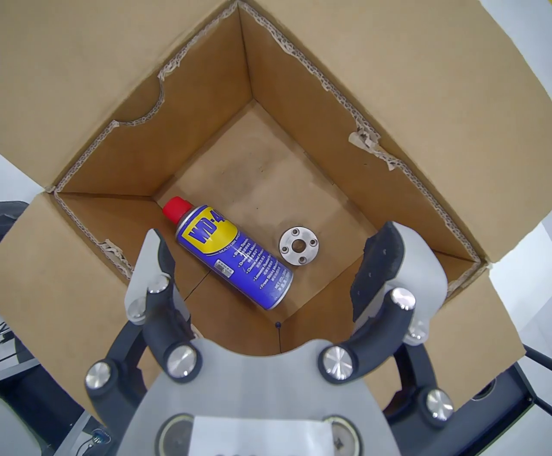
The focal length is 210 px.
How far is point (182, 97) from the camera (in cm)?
19.5
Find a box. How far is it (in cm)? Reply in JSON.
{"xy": [340, 121], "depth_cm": 17.5}
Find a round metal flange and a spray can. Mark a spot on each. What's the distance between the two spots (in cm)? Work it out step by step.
Round metal flange: at (298, 242), depth ≈ 30.6 cm
Spray can: at (211, 238), depth ≈ 25.5 cm
Difference in the image plane ≈ 11.4 cm
Depth difference = 30.6 − 25.5 = 5.1 cm
Straight-line distance = √(difference in the image plane² + depth difference²) = √(11.4² + 5.1²) = 12.5 cm
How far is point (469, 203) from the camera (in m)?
0.150
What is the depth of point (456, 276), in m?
0.167
